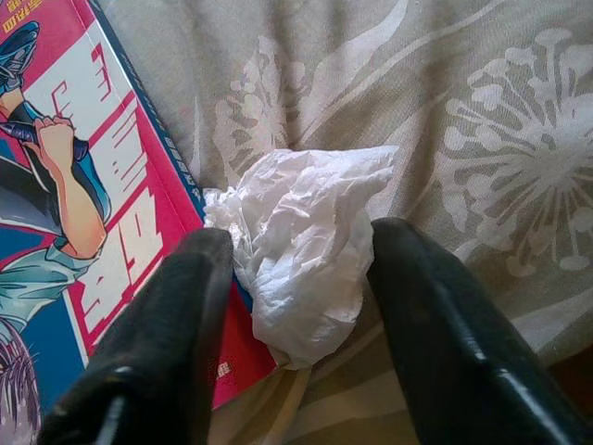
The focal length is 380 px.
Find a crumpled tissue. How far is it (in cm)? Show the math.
Position in the image: (302, 241)
Endpoints: (300, 151), (308, 366)
Span in the image = √((308 - 300)² + (366 - 151)²) = 215 px
Real span ≈ 5.8 cm
Depth = focal length × real span / span in the image = 380 × 5.8 / 215 = 10.3 cm
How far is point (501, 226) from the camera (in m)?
0.118
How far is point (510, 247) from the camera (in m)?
0.119
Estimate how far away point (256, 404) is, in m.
0.110
